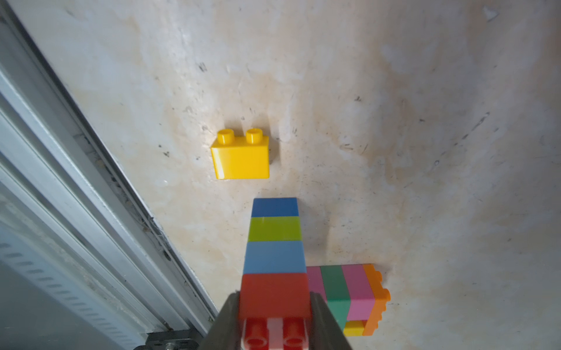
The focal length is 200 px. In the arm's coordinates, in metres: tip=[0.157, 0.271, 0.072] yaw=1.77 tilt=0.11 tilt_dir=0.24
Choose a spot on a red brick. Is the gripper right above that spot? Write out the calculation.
Red brick: pixel (275, 291)
Where the gripper would land: (278, 297)
Offset right in the image ≈ -0.001 m
Offset up in the image ≈ 0.010 m
Image right, in the arm's axes = (cos(yaw), sin(yaw)) = (cos(1.77), sin(1.77)) = (-0.198, 0.980)
Image up, in the arm's axes = (-sin(yaw), cos(yaw)) = (-0.980, -0.198)
Move = offset right × image right + offset up × image up = -0.001 × (-0.198, 0.980) + 0.010 × (-0.980, -0.198) = (-0.010, -0.003) m
Goal = tip + move = (0.157, 0.271) + (-0.010, -0.003) = (0.147, 0.268) m
Distance to move = √((-0.010)² + (-0.003)²) = 0.010 m
Lined up (within 0.02 m)? 0.010 < 0.02, so yes
